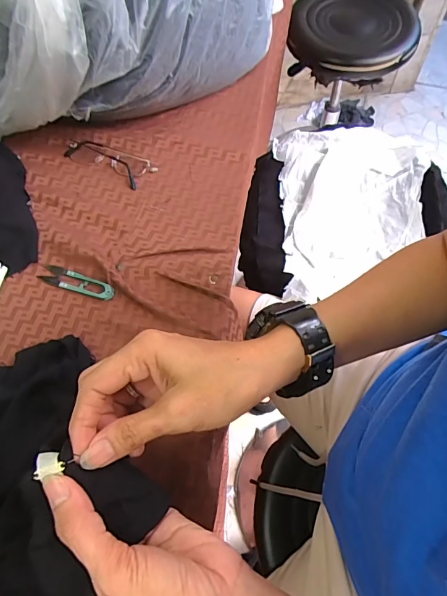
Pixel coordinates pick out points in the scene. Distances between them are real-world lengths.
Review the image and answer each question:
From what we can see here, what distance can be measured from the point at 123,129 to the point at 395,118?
1234mm

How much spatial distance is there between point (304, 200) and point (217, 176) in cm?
20.9

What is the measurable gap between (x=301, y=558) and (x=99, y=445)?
36.2cm

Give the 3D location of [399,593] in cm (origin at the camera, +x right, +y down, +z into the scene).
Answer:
(13.2, 22.2, 29.0)

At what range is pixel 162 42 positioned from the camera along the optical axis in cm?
45.6

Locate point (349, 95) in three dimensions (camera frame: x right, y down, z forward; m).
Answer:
(0.470, -0.752, 1.435)

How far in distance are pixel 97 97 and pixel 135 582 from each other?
20.26 inches

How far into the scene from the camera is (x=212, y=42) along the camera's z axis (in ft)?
1.70

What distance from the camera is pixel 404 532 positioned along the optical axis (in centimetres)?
28.5

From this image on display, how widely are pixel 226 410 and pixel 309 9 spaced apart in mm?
1086

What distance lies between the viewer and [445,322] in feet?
1.08

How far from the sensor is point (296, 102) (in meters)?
1.45

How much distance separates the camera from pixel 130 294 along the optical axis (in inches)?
18.25

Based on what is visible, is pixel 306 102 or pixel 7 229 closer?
pixel 7 229

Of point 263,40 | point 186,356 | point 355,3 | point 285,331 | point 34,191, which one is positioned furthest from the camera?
point 355,3

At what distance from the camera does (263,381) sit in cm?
24.2

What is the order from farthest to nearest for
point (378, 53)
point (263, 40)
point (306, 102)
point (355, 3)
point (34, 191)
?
point (306, 102)
point (355, 3)
point (378, 53)
point (263, 40)
point (34, 191)

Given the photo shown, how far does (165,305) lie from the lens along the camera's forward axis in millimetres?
460

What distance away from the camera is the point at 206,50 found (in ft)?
1.70

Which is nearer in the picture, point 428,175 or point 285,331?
point 285,331

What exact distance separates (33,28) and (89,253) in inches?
9.39

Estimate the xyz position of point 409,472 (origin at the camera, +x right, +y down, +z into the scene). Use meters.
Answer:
(0.135, 0.127, 0.280)

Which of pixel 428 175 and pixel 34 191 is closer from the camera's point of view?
pixel 34 191
